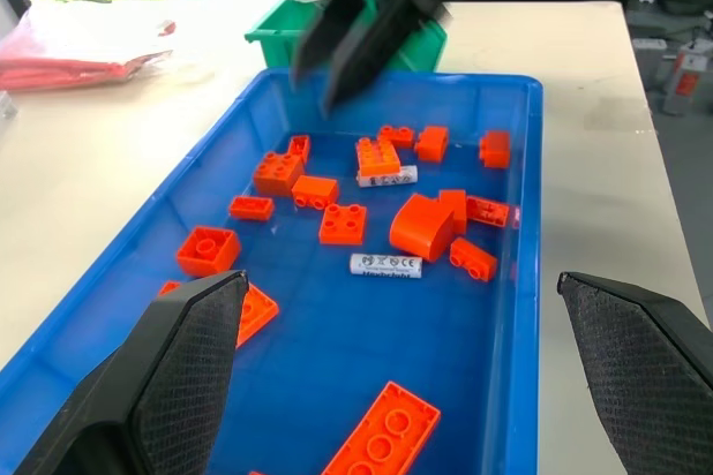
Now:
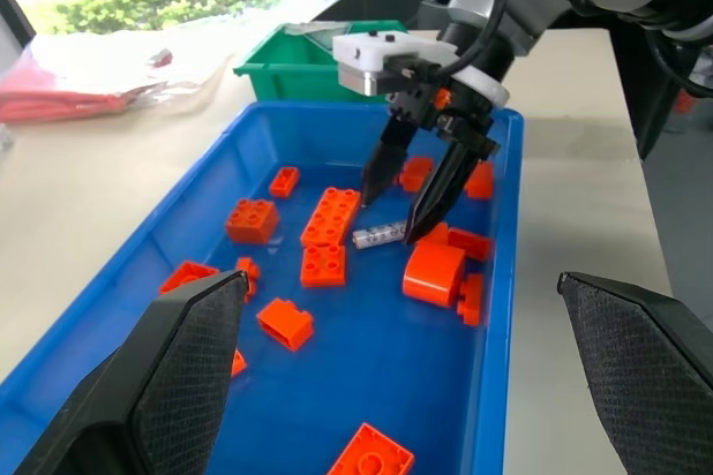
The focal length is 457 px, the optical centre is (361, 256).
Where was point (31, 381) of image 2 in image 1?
[56, 337]
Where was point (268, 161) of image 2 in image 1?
[280, 130]
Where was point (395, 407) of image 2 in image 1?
[418, 367]
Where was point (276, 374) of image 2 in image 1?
[297, 335]
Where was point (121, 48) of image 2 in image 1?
[124, 17]
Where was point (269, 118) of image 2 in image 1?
[281, 85]
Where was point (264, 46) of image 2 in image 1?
[274, 13]
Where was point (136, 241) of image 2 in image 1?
[155, 202]
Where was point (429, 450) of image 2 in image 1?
[455, 404]
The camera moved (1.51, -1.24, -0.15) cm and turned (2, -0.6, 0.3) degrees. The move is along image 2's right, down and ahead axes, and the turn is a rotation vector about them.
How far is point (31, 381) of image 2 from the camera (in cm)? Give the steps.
In image 1: (56, 337)
Lens distortion: small
With the camera's turn undone = (56, 337) rotated by (-2, 0.6, -0.3) degrees = (61, 355)
Disparity in x = 61 − 31 = 30 px
Pixels from centre = 61 − 361 = -300 px
Depth = (focal length × move right − pixels from centre × move ahead) / disparity = (457 × 1.51 − (-300) × (-0.15)) / 30 = (690.07 − 45) / 30 = 645.07 / 30 = 21.5 cm
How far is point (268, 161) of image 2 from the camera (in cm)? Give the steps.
In image 1: (280, 130)
Lens distortion: small
With the camera's turn undone = (280, 130) rotated by (-2, 0.6, -0.3) degrees = (285, 148)
Disparity in x = 285 − 268 = 17 px
Pixels from centre = 285 − 361 = -76 px
Depth = (focal length × move right − pixels from centre × move ahead) / disparity = (457 × 1.51 − (-76) × (-0.15)) / 17 = (690.07 − 11.4) / 17 = 678.67 / 17 = 39.9 cm
